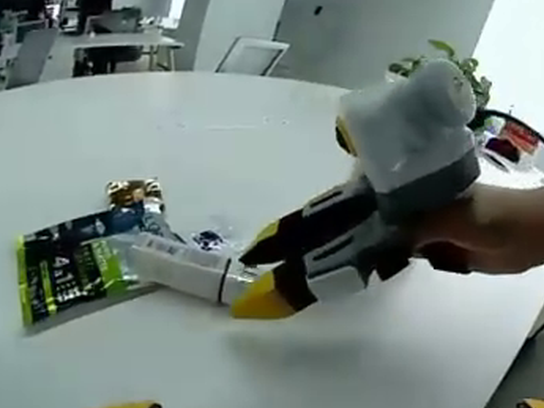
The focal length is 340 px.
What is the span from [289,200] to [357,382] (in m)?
0.254

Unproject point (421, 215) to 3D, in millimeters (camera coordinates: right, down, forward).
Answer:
(84, 5, 175)

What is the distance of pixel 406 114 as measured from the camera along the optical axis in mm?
153

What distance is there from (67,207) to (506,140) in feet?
5.628

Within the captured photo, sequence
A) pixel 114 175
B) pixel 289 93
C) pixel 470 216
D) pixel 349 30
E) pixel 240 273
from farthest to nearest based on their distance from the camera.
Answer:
pixel 349 30, pixel 289 93, pixel 114 175, pixel 240 273, pixel 470 216

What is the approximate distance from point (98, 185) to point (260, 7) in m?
2.957

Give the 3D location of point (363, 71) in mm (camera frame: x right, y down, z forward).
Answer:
(806, -1290, 2931)

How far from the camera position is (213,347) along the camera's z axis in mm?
219

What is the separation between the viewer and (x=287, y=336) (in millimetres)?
239

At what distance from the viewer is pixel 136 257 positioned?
9.73 inches

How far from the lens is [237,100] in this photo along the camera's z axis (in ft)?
2.715

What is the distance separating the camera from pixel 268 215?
1.261ft

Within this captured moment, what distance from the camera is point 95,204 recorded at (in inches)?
13.46

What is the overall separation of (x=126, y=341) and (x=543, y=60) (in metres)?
2.791

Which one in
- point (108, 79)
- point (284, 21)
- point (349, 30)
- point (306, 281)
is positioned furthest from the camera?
point (284, 21)

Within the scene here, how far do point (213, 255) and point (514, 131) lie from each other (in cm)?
175.6

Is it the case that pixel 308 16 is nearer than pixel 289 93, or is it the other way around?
pixel 289 93

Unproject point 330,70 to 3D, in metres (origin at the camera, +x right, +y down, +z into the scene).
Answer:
(0.539, -1.399, 3.222)

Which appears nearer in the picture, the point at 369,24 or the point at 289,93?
the point at 289,93

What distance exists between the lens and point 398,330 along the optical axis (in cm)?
26.1

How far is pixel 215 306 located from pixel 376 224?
14.2 cm

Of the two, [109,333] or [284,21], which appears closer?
[109,333]

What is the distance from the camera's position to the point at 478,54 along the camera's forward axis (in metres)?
2.103
